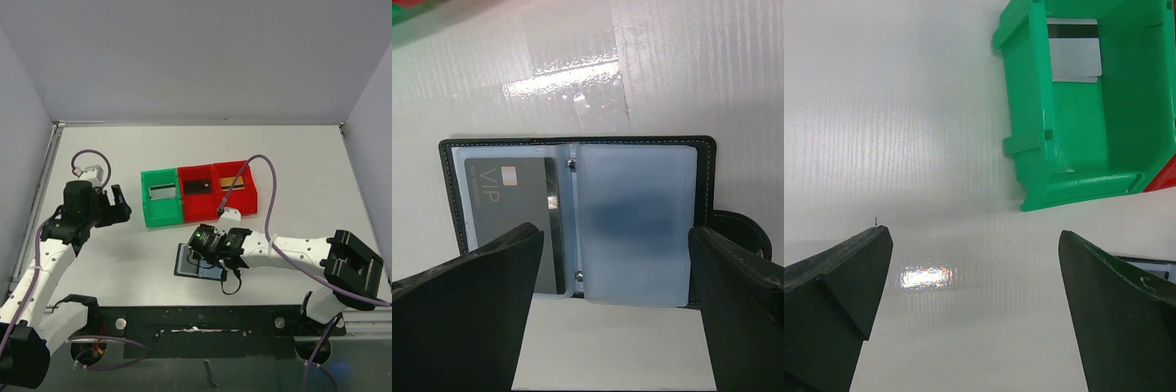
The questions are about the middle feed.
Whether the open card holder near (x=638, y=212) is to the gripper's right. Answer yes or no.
yes
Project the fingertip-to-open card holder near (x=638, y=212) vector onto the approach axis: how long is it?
The remaining forward travel before the fingers are even with the open card holder near (x=638, y=212) is 27 mm.
